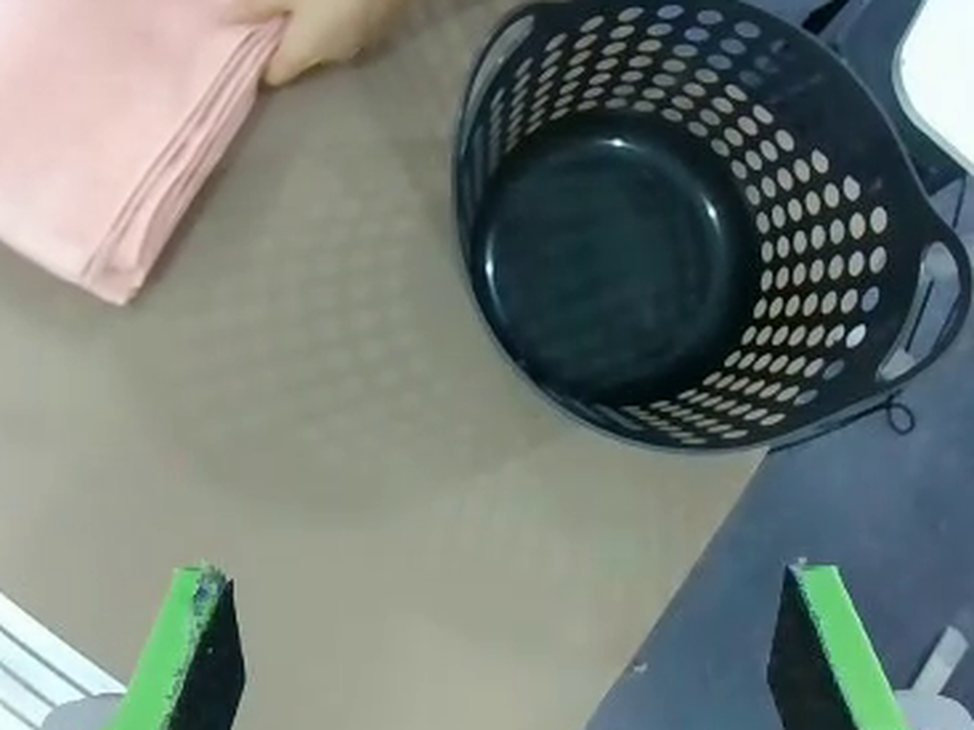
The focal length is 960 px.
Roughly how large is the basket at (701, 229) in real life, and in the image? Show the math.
Real size ≈ 25.0 cm
Opposite edges: (557, 4), (809, 428)
Size in the image = √((809 − 557)² + (428 − 4)²) = 493 px
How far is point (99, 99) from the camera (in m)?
0.58
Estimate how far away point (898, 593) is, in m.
1.62
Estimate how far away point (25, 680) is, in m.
0.74
